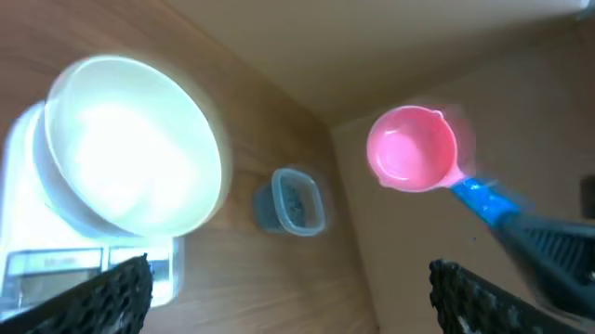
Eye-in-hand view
In this image, the scoop sits on the gripper's right.
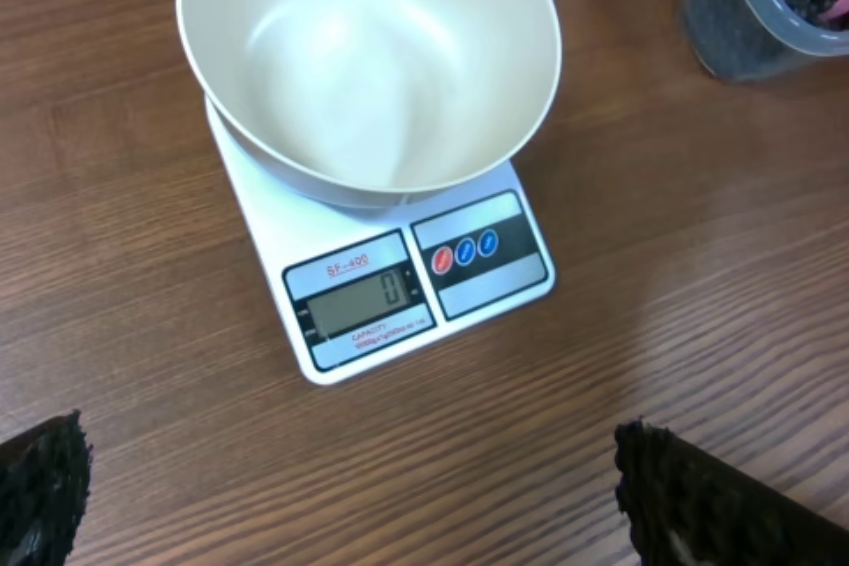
In this image, the white scale located at (400, 275) sits on the gripper's right.
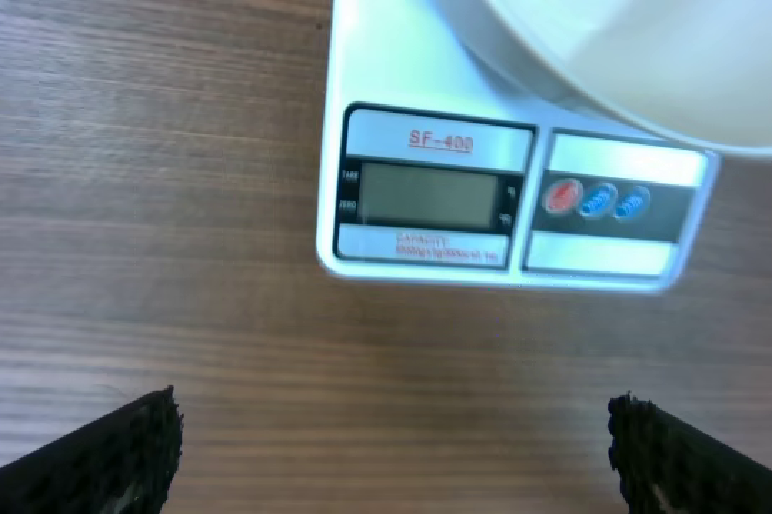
In this image, the scale located at (433, 193) sits on the gripper's right.
